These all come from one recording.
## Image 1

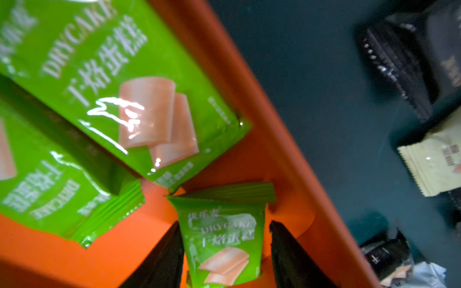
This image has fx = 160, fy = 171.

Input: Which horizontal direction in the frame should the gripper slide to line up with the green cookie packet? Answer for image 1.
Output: Left
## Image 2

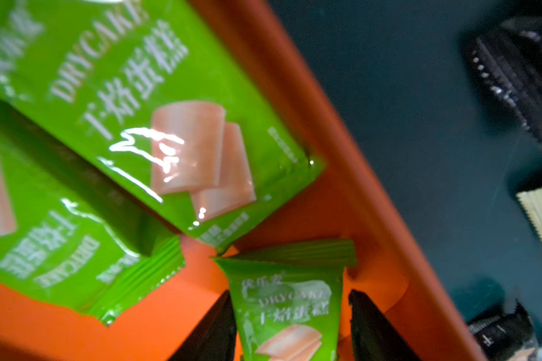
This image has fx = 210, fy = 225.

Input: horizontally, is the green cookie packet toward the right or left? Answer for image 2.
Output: Left
